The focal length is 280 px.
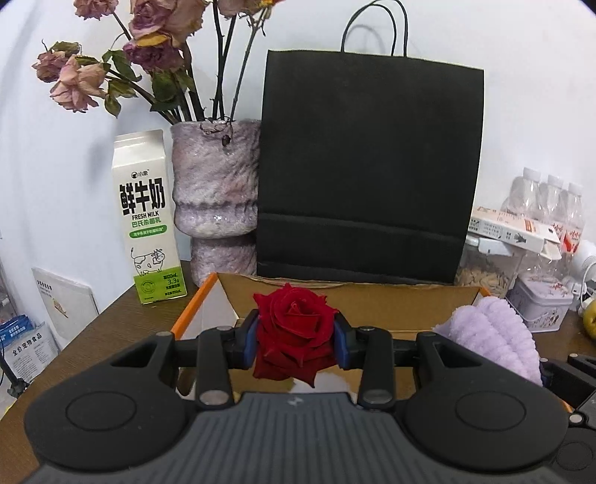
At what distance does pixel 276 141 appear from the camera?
29.3cm

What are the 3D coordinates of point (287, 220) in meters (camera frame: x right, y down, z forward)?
(-0.011, -0.033, 0.324)

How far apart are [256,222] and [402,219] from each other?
17.7 centimetres

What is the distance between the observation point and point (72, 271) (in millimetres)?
621

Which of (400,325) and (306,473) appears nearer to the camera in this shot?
(306,473)

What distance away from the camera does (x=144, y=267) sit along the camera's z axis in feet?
1.082

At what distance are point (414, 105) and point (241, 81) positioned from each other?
256mm

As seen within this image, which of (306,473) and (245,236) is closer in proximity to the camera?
(306,473)

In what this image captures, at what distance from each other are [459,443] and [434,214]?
0.925ft

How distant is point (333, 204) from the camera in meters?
0.307

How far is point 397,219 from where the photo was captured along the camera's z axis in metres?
0.296

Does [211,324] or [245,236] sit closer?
[211,324]

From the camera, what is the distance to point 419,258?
0.305 m

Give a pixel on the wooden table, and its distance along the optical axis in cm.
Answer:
[111,328], 29.3 cm

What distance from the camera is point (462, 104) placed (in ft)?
0.736

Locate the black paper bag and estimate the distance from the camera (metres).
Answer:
[368, 167], 0.284 metres

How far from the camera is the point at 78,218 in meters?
0.536

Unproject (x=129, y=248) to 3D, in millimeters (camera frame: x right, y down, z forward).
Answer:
(-215, 0, 312)

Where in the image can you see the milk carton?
(148, 216)

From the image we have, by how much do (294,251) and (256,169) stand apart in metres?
0.112

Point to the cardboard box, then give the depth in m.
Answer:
(372,302), 0.300 m
